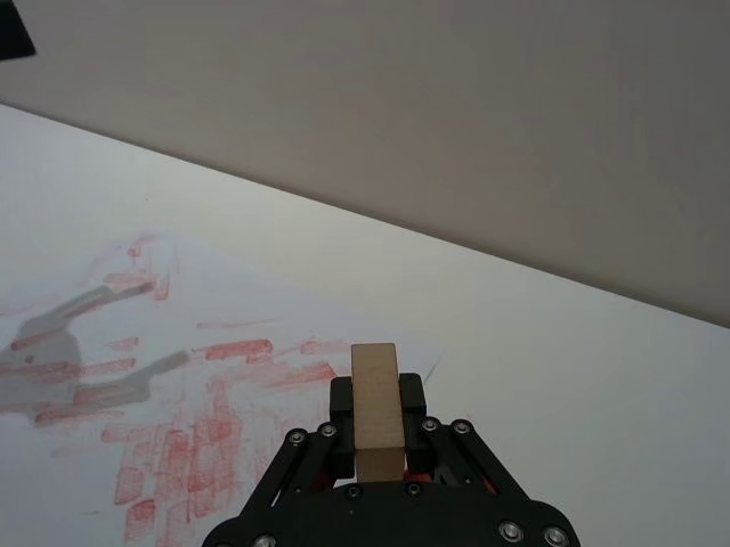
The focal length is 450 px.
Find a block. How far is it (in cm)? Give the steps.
Location: (375, 411)
Endpoints: (352, 413), (403, 410)
Apparent size = sqrt((403 - 352)**2 + (413 - 410)**2) = 51 px
Physical size ~ 1.7 cm
Depth = focal length * physical size / apparent size = 450 * 1.7 / 51 = 15.0 cm
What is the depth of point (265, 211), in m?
0.425
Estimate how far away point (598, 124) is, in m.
0.312
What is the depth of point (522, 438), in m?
0.243
